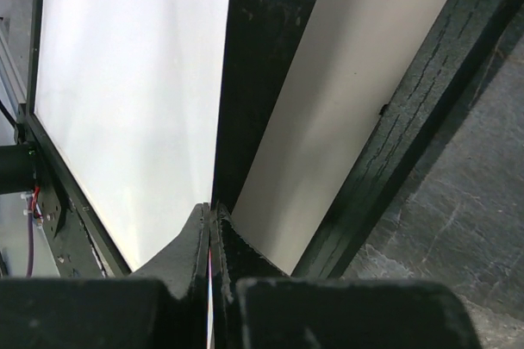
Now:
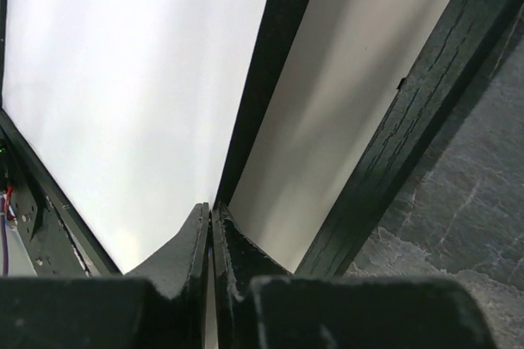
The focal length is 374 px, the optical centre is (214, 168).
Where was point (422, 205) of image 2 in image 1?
[406, 225]
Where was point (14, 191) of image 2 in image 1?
[41, 191]
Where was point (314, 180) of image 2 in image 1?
[308, 196]
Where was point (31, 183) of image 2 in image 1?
[56, 184]
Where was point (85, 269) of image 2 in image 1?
[102, 268]
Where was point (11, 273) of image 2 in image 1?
[35, 269]
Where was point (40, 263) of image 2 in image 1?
[61, 260]
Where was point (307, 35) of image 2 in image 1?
[304, 58]
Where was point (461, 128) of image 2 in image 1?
[442, 153]
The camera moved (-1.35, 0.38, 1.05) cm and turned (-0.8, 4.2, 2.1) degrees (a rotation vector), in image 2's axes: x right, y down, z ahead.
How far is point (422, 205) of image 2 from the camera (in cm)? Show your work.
Match in image 1: (406, 225)
Lens distortion: small
With the camera's turn undone = (406, 225) rotated by (0.8, -4.2, -2.1) degrees = (374, 212)
Shift in x = 374 − 422 = -48 px
Pixels from centre = 374 − 214 = 160 px
Depth = (focal length × move right − pixels from centre × move ahead) / shift = (374 × (-1.35) − 160 × 1.05) / (-48) = (-504.9 − 168) / (-48) = -672.9 / (-48) = 14.0 cm
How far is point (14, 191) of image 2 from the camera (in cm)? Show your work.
Match in image 1: (41, 191)
Lens distortion: small
With the camera's turn undone = (41, 191) rotated by (0.8, -4.2, -2.1) degrees = (8, 194)
Shift in x = 8 − 14 = -6 px, too small to triangulate
Depth by eye ≈ 45.6 cm
